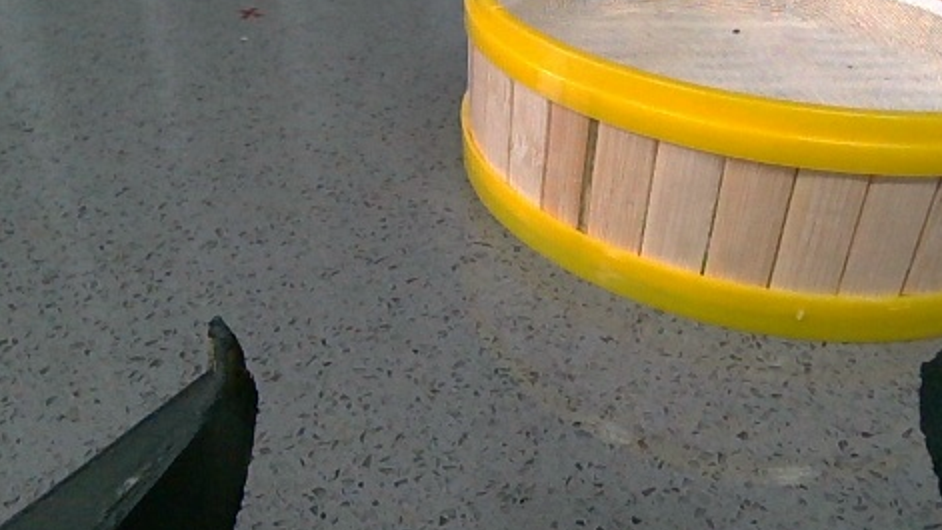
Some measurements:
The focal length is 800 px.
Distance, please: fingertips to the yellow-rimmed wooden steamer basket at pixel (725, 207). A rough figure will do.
Roughly 0.11 metres
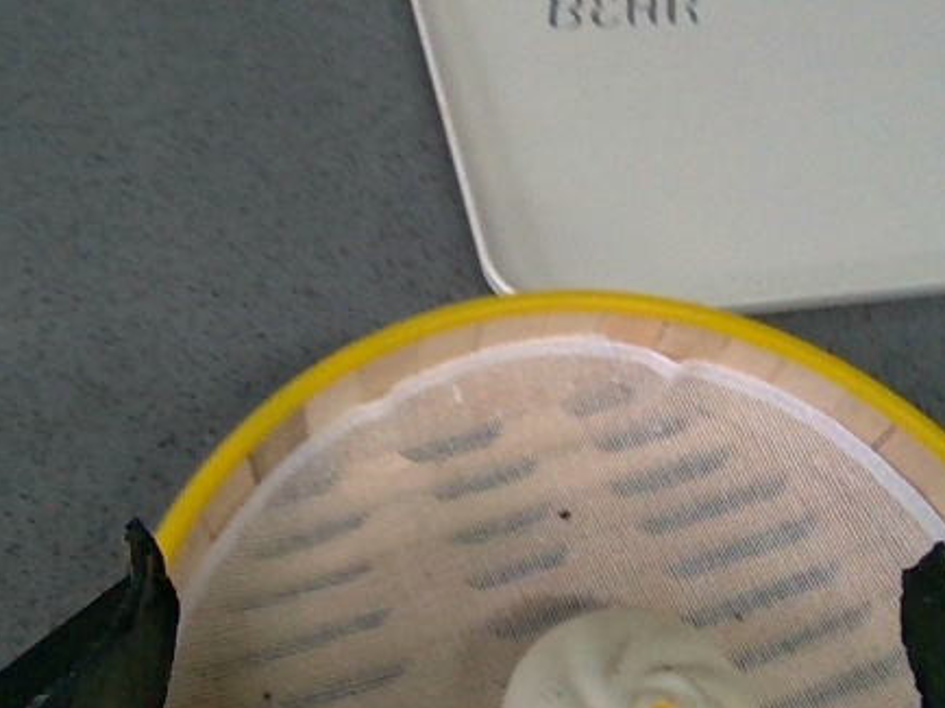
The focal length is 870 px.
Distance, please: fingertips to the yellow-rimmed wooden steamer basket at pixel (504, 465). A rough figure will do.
Roughly 0.14 metres
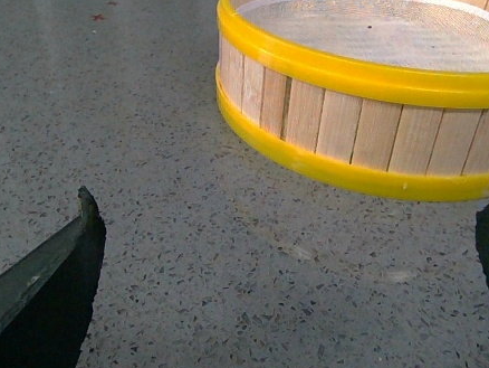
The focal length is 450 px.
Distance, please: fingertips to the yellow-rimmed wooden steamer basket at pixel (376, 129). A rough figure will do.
Roughly 0.11 metres
